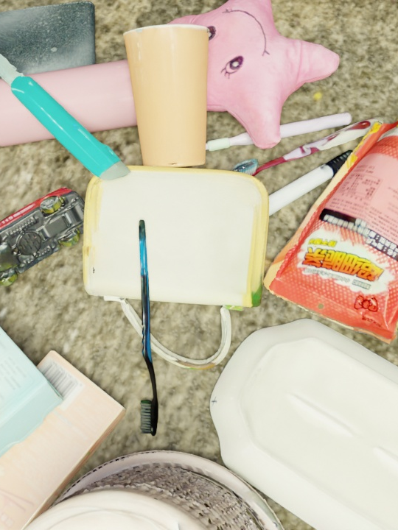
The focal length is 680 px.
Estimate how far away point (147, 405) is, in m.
0.582
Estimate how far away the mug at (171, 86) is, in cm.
62.6
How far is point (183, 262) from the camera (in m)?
0.589
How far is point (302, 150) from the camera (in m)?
0.656
